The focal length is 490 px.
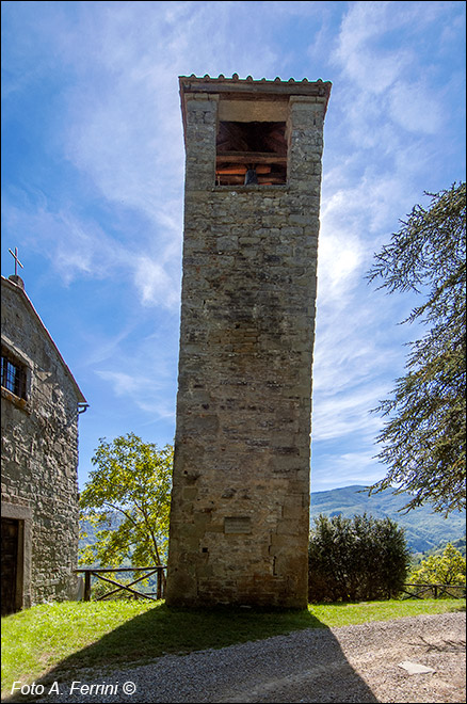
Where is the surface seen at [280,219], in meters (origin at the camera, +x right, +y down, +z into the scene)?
(0.86, -2.41, 8.88)

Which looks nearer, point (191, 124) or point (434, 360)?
point (434, 360)

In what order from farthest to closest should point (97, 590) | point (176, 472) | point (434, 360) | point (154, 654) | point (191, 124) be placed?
1. point (97, 590)
2. point (191, 124)
3. point (176, 472)
4. point (434, 360)
5. point (154, 654)

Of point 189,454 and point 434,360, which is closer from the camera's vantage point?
point 434,360

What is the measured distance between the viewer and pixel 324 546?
11836mm

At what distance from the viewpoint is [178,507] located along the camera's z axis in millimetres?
7793

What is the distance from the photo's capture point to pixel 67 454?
9.68 meters

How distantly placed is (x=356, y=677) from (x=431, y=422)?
3.26m

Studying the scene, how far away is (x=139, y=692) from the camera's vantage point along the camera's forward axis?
425 cm

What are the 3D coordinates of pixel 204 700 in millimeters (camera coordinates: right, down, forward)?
(-247, 2930, 4121)

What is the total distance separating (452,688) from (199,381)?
18.5ft

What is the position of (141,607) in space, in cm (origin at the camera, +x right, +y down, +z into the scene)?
(-148, 411, 788)

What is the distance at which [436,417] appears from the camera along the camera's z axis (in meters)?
6.11

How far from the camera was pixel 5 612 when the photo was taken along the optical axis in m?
4.41

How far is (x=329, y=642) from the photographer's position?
5.50 metres

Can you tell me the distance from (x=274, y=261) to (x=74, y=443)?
5533 millimetres

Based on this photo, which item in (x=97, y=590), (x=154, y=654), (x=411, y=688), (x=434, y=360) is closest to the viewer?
(x=411, y=688)

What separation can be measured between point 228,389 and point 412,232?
3738 millimetres

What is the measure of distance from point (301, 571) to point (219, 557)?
1294 mm

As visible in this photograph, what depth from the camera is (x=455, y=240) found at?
20.1 ft

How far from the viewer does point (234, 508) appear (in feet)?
25.4

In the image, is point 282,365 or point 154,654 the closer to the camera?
point 154,654

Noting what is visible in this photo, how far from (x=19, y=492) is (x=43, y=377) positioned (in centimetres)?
203
